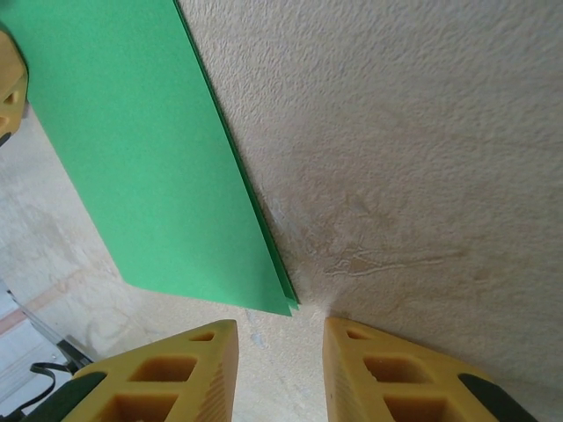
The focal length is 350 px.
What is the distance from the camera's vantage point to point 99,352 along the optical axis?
34.1 centimetres

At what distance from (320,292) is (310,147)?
3.9 cm

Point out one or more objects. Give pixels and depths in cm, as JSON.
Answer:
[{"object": "green sheet", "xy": [132, 149], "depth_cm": 10.6}]

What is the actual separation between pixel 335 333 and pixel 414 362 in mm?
18

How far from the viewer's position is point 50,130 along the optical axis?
13.6 centimetres

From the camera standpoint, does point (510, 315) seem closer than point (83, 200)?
Yes

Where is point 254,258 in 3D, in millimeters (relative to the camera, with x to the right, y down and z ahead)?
(-7, 14, 96)

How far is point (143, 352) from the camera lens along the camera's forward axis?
0.235ft

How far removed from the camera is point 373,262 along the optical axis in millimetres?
72

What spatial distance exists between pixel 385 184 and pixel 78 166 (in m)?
0.126

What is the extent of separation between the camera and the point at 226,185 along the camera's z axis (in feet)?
0.284

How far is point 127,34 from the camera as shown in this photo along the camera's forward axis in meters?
0.081

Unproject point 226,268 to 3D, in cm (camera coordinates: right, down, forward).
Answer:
(-1.7, 1.9, 10.9)

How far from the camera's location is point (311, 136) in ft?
0.215

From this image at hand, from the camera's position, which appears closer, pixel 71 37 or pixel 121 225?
pixel 71 37

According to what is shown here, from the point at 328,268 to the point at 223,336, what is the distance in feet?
0.095

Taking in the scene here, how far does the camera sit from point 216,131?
0.259ft

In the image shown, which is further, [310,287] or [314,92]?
[310,287]
